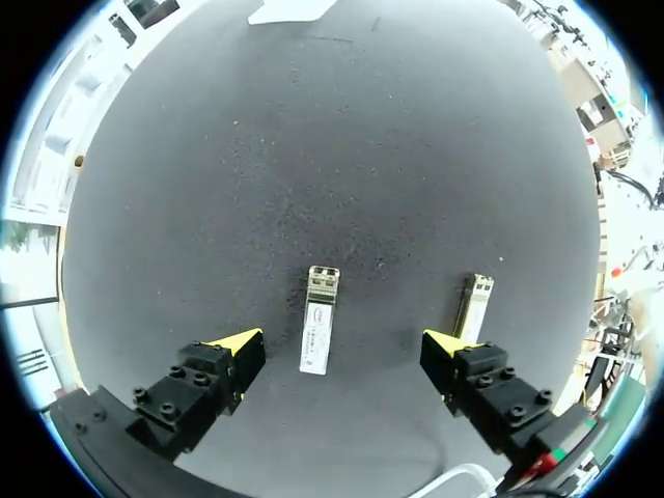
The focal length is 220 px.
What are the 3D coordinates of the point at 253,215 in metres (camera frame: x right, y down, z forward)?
(-0.046, -0.020, 0.107)

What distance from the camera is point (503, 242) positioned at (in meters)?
0.111

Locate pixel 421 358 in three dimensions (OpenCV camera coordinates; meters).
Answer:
(0.043, 0.056, 0.102)

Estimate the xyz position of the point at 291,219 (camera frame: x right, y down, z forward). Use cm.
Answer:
(-2.6, -1.7, 10.8)

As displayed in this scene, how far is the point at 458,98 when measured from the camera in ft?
0.377

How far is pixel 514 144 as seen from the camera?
115 mm

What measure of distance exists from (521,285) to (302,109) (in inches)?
7.19

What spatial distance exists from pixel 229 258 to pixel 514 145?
0.699 feet

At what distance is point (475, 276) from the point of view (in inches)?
4.14

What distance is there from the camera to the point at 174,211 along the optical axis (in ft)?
0.348

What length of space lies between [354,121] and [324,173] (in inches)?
1.54

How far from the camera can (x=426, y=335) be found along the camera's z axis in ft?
0.318

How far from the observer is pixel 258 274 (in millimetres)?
106

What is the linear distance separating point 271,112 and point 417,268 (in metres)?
0.127

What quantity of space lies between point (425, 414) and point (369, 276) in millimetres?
100

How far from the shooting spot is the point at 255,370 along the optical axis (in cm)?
8.7

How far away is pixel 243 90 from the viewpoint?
0.363 feet

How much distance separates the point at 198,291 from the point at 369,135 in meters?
0.132
